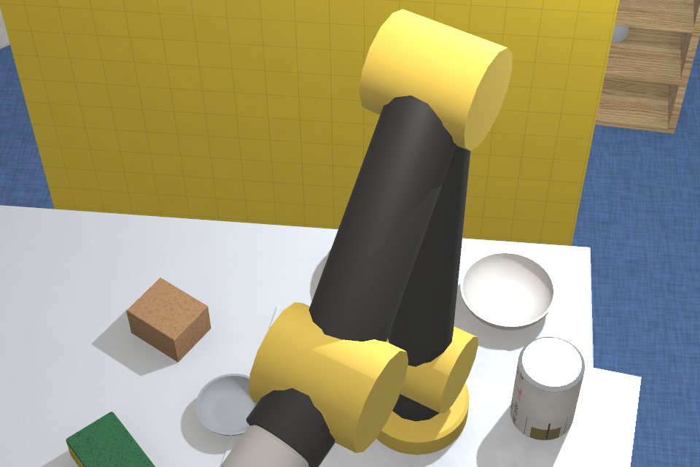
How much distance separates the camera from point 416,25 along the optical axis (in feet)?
3.655

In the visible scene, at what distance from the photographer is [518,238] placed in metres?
2.047

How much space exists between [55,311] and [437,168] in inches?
28.19

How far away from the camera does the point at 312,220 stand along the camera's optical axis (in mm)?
2062

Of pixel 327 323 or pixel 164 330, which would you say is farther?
pixel 164 330

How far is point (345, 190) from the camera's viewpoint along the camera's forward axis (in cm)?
200.0

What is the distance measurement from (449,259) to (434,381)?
0.593ft

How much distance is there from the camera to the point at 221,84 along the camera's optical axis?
1853 millimetres

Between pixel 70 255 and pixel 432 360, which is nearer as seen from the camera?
pixel 432 360

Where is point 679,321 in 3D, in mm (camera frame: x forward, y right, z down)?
(2626, 663, 177)

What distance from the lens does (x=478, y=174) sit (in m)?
1.943

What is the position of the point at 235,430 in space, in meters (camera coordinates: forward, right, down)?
(1.522, -0.133, 0.229)

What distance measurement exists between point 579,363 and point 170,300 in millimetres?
498

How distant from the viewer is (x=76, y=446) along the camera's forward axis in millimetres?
1476

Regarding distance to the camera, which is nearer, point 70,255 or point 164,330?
point 164,330

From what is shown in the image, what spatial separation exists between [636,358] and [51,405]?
1369 millimetres

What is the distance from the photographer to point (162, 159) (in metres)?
1.986
